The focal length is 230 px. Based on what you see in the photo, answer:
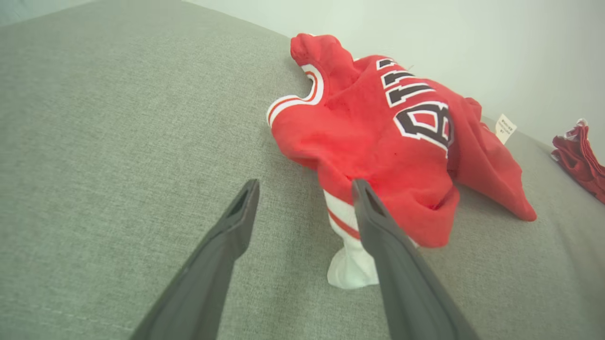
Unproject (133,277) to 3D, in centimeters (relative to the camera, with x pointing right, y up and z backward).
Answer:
(-9.3, -5.4, -12.0)

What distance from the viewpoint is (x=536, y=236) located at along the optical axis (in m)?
0.236

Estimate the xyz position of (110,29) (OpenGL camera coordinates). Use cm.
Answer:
(-21.8, 17.0, -24.0)

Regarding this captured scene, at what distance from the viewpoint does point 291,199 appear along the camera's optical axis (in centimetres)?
17.5

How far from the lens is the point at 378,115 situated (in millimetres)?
152

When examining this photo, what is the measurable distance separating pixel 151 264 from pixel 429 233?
157mm

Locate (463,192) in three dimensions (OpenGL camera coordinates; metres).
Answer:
(0.171, -0.014, -0.238)

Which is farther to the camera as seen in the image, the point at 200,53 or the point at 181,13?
the point at 181,13

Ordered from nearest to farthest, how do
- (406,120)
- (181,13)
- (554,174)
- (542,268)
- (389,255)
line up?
(389,255) → (406,120) → (542,268) → (181,13) → (554,174)

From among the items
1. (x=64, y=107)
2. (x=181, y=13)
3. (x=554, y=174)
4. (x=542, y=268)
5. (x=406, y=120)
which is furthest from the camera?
(x=554, y=174)

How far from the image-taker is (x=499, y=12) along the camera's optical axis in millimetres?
489

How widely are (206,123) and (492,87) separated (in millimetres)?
760

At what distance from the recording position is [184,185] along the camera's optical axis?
0.155 metres

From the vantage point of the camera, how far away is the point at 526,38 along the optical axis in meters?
0.516

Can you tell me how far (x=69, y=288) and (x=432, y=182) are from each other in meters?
0.207

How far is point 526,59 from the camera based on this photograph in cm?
54.6

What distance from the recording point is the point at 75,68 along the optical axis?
186mm

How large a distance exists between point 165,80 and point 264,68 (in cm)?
11.0

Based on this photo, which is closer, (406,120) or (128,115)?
(406,120)

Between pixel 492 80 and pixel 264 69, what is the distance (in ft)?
2.166

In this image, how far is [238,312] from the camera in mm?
124

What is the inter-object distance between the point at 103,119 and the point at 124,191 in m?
0.068

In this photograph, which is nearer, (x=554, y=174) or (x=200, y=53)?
(x=200, y=53)
